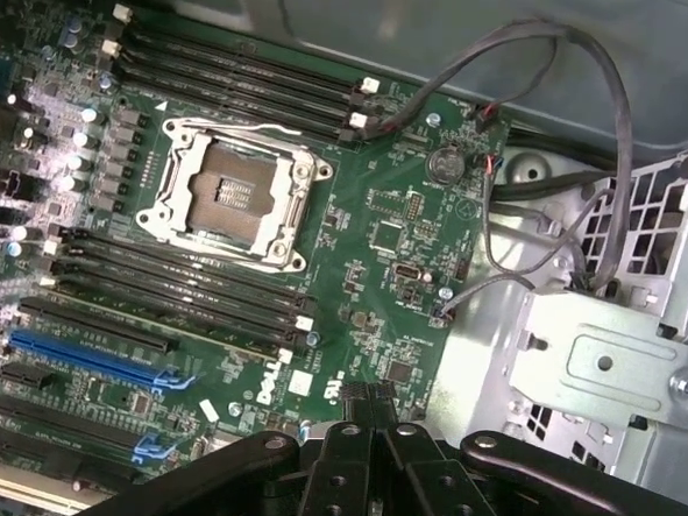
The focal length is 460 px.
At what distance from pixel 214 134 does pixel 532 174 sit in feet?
0.64

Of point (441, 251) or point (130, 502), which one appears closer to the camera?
point (130, 502)

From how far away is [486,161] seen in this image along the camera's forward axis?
9.93 inches

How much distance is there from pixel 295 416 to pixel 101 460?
117 mm

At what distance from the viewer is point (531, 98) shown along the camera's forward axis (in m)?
0.25

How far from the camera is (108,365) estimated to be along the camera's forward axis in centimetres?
26.3

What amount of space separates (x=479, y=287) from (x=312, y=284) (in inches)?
3.86

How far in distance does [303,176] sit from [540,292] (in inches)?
5.55

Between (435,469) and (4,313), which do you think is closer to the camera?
(435,469)

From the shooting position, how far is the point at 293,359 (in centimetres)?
27.1

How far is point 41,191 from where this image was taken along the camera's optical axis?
271 mm

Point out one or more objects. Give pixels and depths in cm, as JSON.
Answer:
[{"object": "empty processor socket", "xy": [235, 193], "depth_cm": 26.8}, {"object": "board", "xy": [384, 240], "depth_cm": 26.9}, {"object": "metal drive cage", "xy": [611, 357], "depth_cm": 18.7}]

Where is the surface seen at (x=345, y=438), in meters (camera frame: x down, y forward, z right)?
(0.041, 0.104, 0.000)

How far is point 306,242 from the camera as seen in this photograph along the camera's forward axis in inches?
10.60

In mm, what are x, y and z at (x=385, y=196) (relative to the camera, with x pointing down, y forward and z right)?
(-36, 268, 24)

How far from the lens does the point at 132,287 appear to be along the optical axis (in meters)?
0.27

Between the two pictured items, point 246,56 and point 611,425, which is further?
point 246,56

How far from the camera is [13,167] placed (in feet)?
0.89
